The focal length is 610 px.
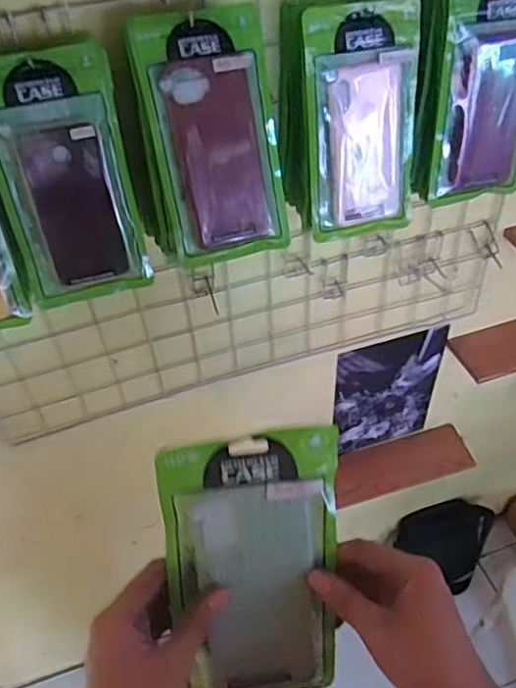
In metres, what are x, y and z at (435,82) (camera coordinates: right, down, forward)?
(0.175, -0.256, 0.623)

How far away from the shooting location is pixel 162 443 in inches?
37.89

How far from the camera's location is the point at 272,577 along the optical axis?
389 mm

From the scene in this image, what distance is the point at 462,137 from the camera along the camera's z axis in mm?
645

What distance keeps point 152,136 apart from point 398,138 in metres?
0.244

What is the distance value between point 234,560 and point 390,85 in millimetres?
456

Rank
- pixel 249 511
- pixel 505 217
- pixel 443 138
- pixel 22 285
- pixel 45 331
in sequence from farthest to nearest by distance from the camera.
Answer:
pixel 505 217, pixel 45 331, pixel 443 138, pixel 22 285, pixel 249 511

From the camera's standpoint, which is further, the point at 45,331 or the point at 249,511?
the point at 45,331

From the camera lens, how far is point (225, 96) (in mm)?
554

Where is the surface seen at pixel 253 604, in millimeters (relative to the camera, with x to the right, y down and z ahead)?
(-3, 172, 393)

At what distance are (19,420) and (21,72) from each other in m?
0.469

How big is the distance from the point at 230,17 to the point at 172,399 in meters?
0.526

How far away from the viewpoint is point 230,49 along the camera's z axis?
54.8cm

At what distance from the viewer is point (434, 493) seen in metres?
1.536

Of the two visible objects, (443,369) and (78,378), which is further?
(443,369)

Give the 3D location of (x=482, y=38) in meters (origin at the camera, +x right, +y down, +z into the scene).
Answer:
(0.210, -0.284, 0.593)

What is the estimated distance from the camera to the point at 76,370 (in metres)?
0.816

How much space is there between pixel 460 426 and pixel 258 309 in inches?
35.36

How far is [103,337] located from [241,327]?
19.0 cm

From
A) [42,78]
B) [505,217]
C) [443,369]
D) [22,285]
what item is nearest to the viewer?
[42,78]

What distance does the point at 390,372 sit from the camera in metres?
1.054

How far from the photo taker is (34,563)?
107.9 centimetres

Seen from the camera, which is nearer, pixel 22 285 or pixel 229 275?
pixel 22 285
